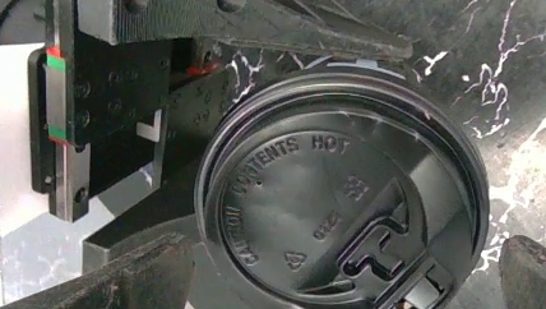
Input: Seen from the camera, which is farther off, point (54, 167) or point (519, 113)?
Output: That's point (519, 113).
Input: I want to know how far point (257, 173) is from the camera.
Output: Somewhere near 15.4 cm.
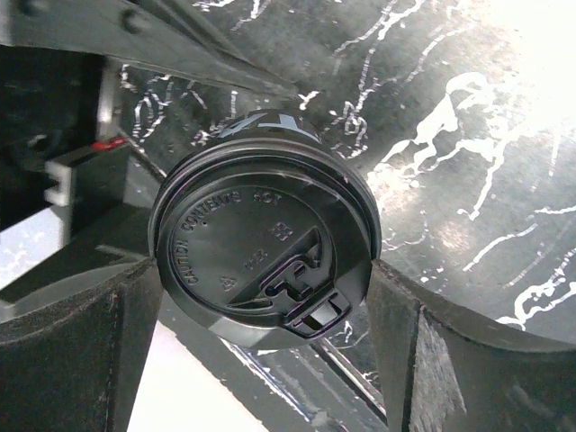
Input: Seen from the camera, which is farther off, point (564, 355) or point (64, 148)?
Output: That's point (64, 148).
Input: I want to know how far point (268, 382) is from the camera.
Output: Somewhere near 38.0 cm.
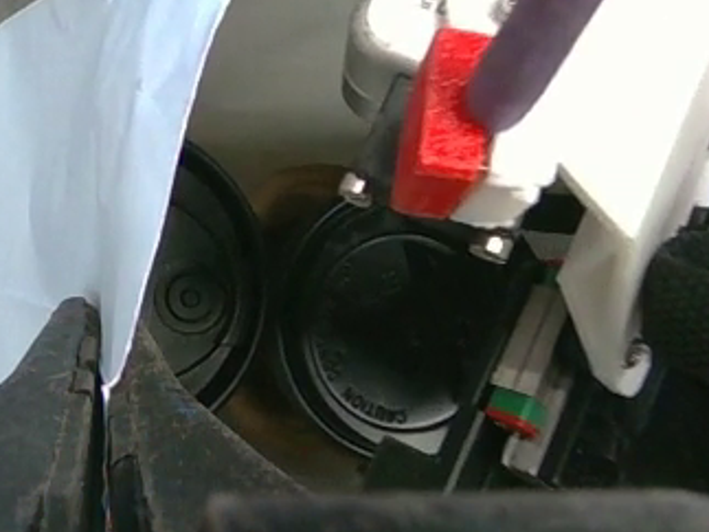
Input: Seen from the camera, which is farther off, point (602, 280) or point (372, 319)?
Output: That's point (372, 319).
Input: I want to know how far point (593, 209) is from the camera.
Output: Somewhere near 13.4 cm.
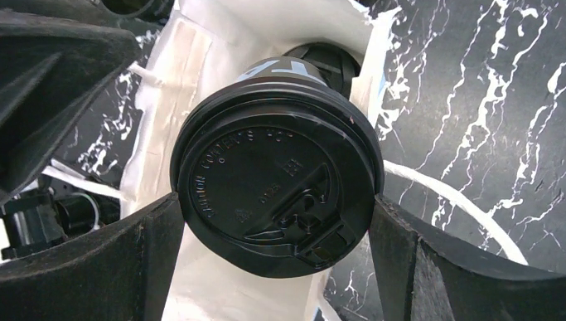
Input: Seen from the camera, which is farther off, point (101, 146) or point (316, 30)?
Output: That's point (101, 146).
Input: I want to know how far point (534, 162) is from the camera.
Output: Somewhere near 38.1 cm.
